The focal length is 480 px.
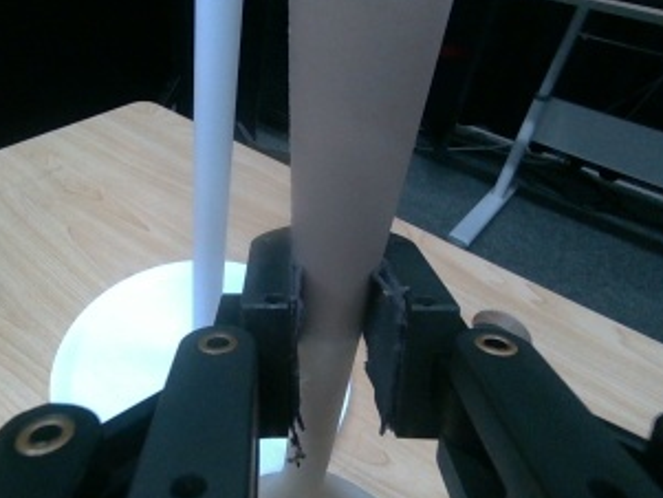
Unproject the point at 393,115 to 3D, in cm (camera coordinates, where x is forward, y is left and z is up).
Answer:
(6.7, -0.8, 1.8)

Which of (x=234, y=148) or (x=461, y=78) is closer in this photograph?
(x=234, y=148)

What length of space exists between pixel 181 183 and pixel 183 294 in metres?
0.183

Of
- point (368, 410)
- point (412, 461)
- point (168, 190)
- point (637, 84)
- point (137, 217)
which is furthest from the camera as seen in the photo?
point (637, 84)

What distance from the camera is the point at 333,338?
0.094m

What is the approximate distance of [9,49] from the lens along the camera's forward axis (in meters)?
1.218

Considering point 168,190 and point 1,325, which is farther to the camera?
point 168,190

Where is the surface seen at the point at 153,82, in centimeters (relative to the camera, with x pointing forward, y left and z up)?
(163.1, 63.1, 58.8)

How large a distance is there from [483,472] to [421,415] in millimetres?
14

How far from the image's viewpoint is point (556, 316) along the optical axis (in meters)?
0.450

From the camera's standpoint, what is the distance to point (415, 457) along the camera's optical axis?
1.053 ft

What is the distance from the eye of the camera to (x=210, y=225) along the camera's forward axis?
9.90 inches

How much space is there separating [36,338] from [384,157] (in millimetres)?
359

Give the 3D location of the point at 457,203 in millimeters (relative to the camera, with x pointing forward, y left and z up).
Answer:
(1715, -429, 157)

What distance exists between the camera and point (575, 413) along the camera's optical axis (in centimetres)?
6.0

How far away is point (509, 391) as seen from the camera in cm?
6.3

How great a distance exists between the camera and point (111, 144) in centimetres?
56.1

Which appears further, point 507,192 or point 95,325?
point 507,192

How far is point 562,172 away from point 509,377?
82.94 inches

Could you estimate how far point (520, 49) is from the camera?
187.5 cm

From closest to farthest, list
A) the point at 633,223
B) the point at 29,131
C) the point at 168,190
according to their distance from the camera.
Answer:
the point at 168,190
the point at 29,131
the point at 633,223

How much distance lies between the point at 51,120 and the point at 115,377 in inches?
54.68

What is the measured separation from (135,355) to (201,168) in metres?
0.171
